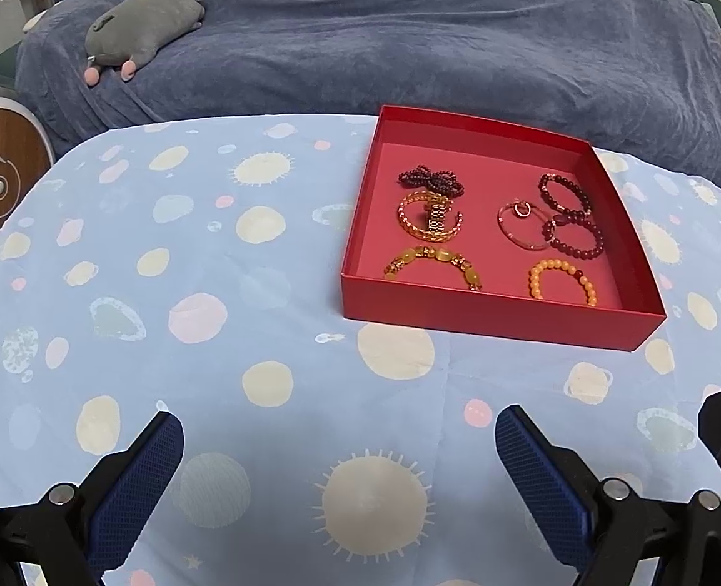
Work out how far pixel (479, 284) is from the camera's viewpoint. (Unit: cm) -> 28.7 cm
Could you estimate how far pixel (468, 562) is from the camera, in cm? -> 17.5 cm
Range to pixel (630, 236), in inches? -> 10.9 in
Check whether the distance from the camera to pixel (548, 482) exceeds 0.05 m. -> Yes
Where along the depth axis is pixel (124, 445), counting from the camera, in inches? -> 8.2 in
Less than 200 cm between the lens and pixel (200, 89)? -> Yes
